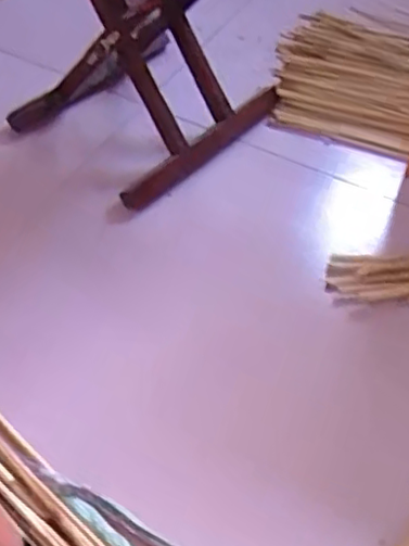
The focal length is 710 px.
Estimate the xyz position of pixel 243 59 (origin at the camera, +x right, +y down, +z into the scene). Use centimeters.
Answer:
(7.0, -38.2, 125.2)

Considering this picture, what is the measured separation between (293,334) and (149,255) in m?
0.201

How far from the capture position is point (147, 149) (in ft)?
3.306

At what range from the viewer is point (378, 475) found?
0.824m

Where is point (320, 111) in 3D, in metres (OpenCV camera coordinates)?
(0.173, -0.241, 1.055)

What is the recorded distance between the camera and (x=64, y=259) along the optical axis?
0.901 meters

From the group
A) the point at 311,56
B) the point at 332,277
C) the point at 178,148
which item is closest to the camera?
the point at 332,277

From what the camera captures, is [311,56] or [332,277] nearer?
[332,277]

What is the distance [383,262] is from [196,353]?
9.88 inches

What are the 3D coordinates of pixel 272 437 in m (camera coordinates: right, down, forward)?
(0.081, 0.196, 0.857)

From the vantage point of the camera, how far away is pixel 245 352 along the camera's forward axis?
0.871 m

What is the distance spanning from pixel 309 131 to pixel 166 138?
224mm

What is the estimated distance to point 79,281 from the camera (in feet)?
2.943

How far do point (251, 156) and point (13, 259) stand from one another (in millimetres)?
355

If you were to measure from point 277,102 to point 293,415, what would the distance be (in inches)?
19.02

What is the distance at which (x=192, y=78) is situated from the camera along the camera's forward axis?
998 millimetres

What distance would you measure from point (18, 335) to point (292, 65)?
581 mm

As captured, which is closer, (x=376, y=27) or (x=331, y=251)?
(x=331, y=251)

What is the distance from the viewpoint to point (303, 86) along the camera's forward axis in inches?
42.12

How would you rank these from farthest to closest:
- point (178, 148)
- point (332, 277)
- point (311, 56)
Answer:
point (311, 56)
point (178, 148)
point (332, 277)

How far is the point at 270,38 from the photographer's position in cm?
121.7

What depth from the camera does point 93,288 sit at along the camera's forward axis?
896 millimetres

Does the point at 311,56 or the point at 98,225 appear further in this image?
the point at 311,56
